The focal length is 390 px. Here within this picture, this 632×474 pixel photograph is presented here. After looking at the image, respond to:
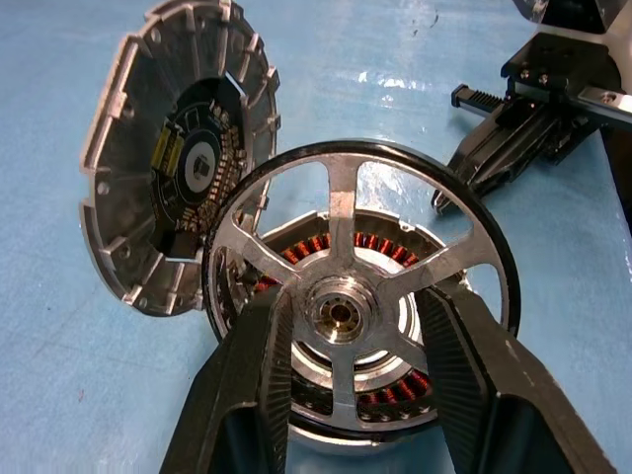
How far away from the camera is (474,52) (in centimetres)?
30.2

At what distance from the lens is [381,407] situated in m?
0.107

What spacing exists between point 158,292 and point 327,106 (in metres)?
0.195

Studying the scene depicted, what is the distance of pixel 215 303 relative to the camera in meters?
0.110

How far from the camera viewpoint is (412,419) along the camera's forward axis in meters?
0.103

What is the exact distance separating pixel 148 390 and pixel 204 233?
78 millimetres

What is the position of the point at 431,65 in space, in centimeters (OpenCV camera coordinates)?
(8.5, -13.1, 29.0)

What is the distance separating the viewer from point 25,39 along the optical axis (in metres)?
0.309

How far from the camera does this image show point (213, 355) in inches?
2.81

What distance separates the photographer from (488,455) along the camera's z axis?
0.064m

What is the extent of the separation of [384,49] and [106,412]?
297mm

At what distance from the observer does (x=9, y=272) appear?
0.599ft

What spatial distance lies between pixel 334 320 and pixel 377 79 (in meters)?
0.229

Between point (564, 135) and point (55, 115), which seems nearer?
point (564, 135)

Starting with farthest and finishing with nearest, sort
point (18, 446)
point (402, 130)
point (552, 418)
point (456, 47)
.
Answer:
point (456, 47), point (402, 130), point (18, 446), point (552, 418)

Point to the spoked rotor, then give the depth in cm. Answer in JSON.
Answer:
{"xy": [337, 197], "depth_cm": 8.9}

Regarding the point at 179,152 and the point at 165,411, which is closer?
the point at 179,152

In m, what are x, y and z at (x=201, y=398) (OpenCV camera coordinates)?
(-0.019, 0.026, 0.063)
